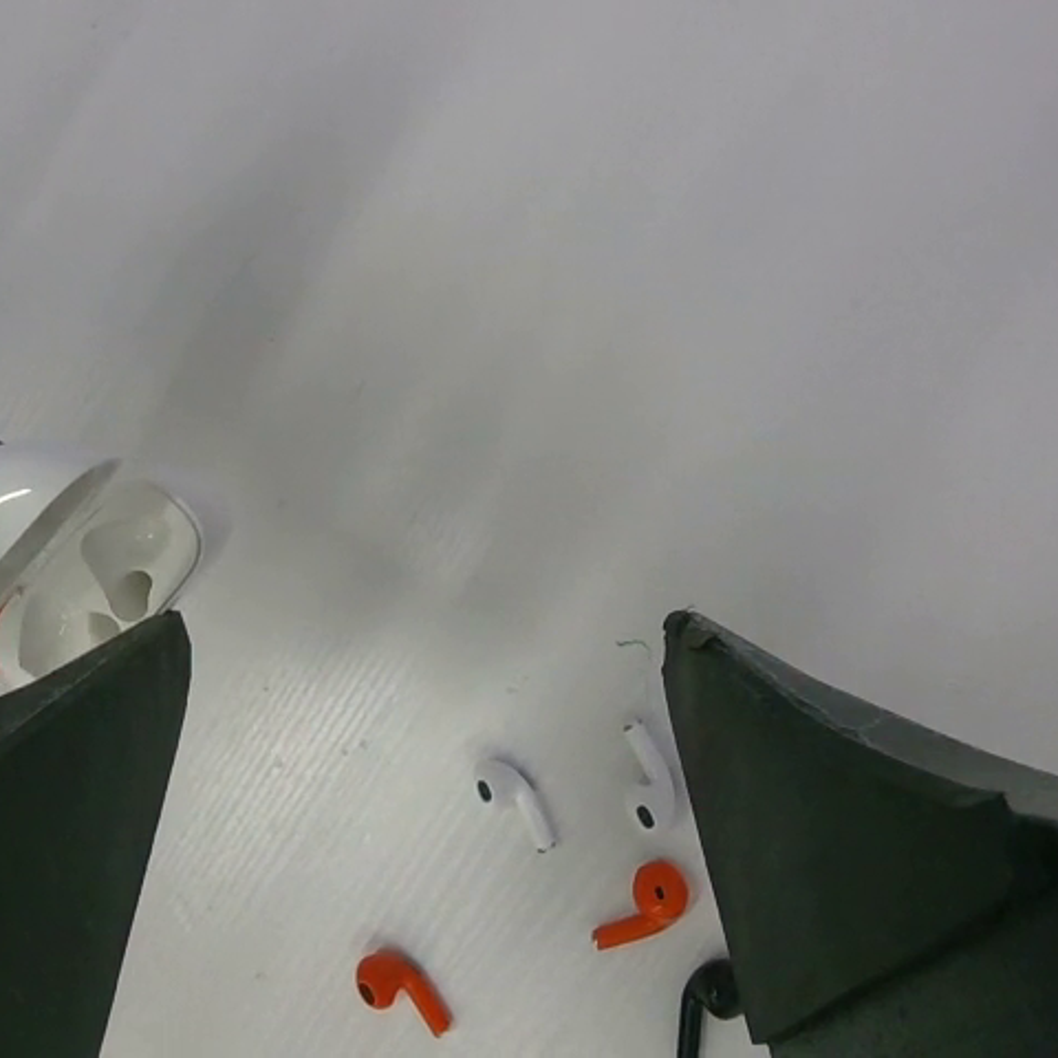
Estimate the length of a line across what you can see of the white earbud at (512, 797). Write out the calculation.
Physical size ~ 3.2 cm
Edges: (478, 764), (555, 840)
Size in pixels = sqrt((555 - 478)**2 + (840 - 764)**2) = 108 px
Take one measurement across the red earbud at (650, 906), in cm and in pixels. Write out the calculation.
Physical size ~ 2.6 cm
Edges: (625, 943), (676, 868)
Size in pixels = sqrt((676 - 625)**2 + (943 - 868)**2) = 91 px
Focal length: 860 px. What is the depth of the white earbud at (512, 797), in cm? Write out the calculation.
Distance = focal length * physical size / size in pixels = 860 * 3.2 / 108 = 25.5 cm
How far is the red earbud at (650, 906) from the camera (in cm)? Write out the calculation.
Distance = focal length * physical size / size in pixels = 860 * 2.6 / 91 = 24.6 cm
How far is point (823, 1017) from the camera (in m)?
0.090
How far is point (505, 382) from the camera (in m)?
0.280
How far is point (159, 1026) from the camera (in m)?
0.278
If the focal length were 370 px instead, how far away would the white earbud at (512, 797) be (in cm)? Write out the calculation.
Distance = focal length * physical size / size in pixels = 370 * 3.2 / 108 = 11.0 cm
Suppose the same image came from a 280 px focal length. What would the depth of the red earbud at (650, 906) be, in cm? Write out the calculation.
Distance = focal length * physical size / size in pixels = 280 * 2.6 / 91 = 8.0 cm
